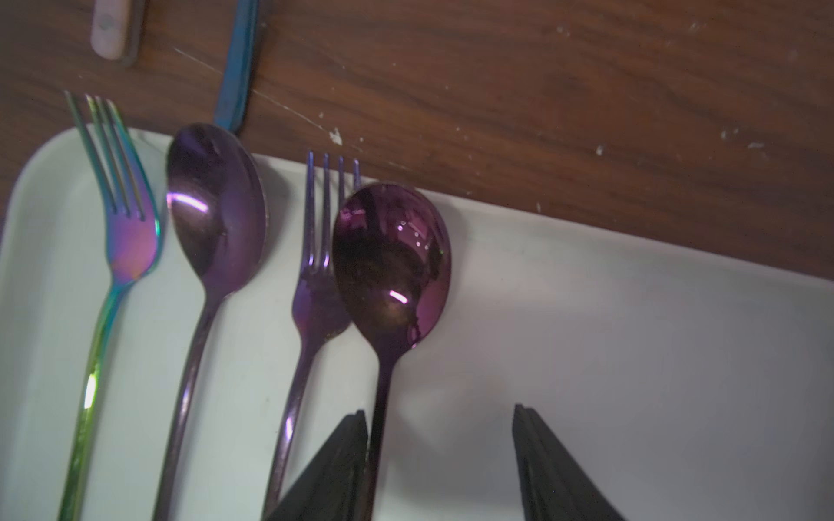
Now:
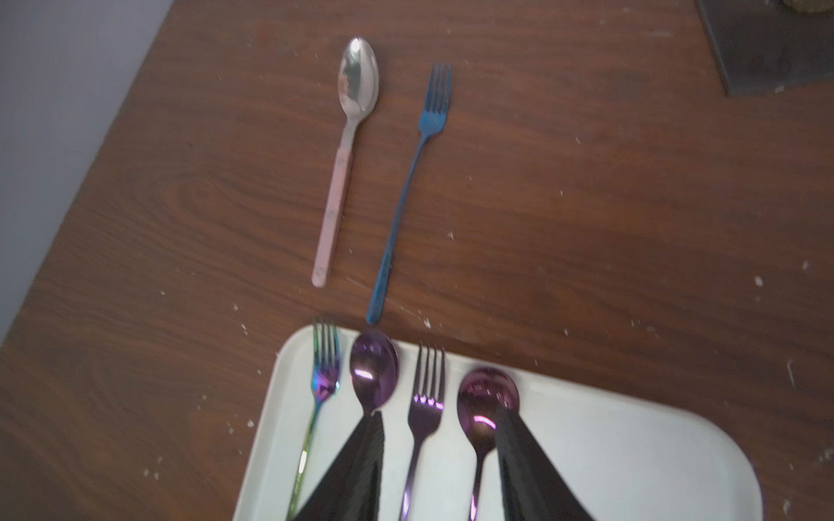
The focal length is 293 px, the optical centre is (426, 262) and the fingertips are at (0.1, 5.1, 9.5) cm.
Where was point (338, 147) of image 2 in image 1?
out of view
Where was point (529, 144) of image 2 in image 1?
out of view
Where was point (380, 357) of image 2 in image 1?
[217, 169]
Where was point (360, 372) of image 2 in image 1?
[180, 198]
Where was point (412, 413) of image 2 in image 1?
[300, 298]
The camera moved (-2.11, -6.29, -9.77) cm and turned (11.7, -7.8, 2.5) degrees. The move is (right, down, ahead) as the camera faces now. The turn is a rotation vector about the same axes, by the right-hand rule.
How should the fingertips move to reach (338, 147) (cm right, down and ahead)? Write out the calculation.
Same point in image 1: out of view, so can't triangulate
Estimated depth ≈ 26.2 cm
Right of the camera ≈ -7.9 cm
Down from the camera ≈ -9.6 cm
Offset = (right, down, depth) − fingertips = (-7.9, -9.6, 26.2) − (0.1, 5.1, 9.5) = (-8.0, -14.7, 16.7) cm
If I closed now, would that point be between the fingertips? no
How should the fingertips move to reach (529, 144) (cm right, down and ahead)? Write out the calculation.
Same point in image 1: out of view, so can't triangulate
Estimated depth ≈ 22.7 cm
Right of the camera ≈ 8.0 cm
Down from the camera ≈ -8.5 cm
Offset = (right, down, depth) − fingertips = (8.0, -8.5, 22.7) − (0.1, 5.1, 9.5) = (7.9, -13.6, 13.2) cm
If I closed now, would that point be between the fingertips? no
